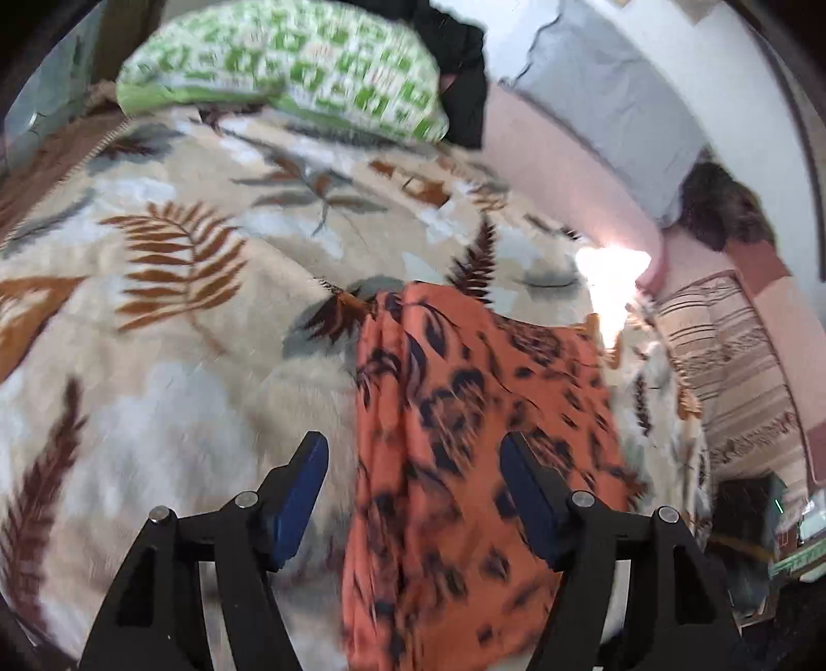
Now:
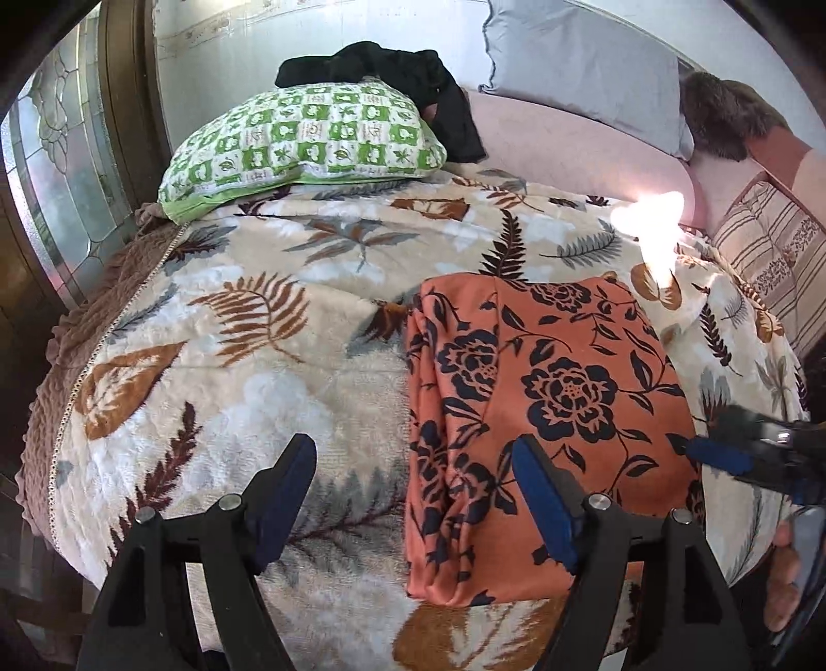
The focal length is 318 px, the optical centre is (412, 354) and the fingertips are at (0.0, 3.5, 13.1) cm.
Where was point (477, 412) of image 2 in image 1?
[448, 488]
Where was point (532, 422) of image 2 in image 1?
[498, 508]
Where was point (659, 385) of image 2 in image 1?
[607, 467]
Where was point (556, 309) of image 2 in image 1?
[531, 360]
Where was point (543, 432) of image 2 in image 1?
[505, 514]
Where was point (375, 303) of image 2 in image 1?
[328, 288]
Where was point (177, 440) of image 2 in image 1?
[57, 431]
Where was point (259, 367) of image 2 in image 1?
[169, 348]
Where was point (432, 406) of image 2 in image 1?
[393, 461]
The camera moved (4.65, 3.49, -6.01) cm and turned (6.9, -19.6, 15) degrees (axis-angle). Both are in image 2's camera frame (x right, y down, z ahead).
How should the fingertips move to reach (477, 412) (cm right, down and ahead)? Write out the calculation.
Match in image 1: (448, 488)
Lens distortion: small
Corrected for the turn = (448, 488) rotated by (-6.9, 19.6, -15) degrees = (621, 524)
Disparity in x = 621 − 477 = 144 px
Pixels from centre = 621 − 412 = 209 px
Depth = (focal length × move right − pixels from centre × move ahead) / disparity = (318 × 4.65 − 209 × (-6.01)) / 144 = (1478.7 − (-1256.09)) / 144 = 2734.79 / 144 = 19.0 cm
Right of the camera ≈ 4.0 cm
Down from the camera ≈ 3.6 cm
Offset = (right, down, depth) − fingertips = (4.0, 3.6, 19.0) − (0.0, 3.5, 13.1) = (4.0, 0.1, 5.9) cm
Would closing now pinch that exact spot? no
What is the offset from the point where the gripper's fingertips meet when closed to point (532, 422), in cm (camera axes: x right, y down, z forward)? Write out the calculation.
Match in image 1: (498, 508)
Lens distortion: noticeable, but triangulation still works here
Corrected for the turn = (498, 508) rotated by (-6.9, 19.6, -15) degrees = (702, 545)
Disparity in x = 702 − 532 = 170 px
Pixels from centre = 702 − 412 = 290 px
Depth = (focal length × move right − pixels from centre × move ahead) / disparity = (318 × 4.65 − 290 × (-6.01)) / 170 = (1478.7 − (-1742.9)) / 170 = 3221.6 / 170 = 19.0 cm
Right of the camera ≈ 7.7 cm
Down from the camera ≈ 4.4 cm
Offset = (right, down, depth) − fingertips = (7.7, 4.4, 19.0) − (0.0, 3.5, 13.1) = (7.7, 0.9, 5.9) cm
Would closing now pinch that exact spot? no
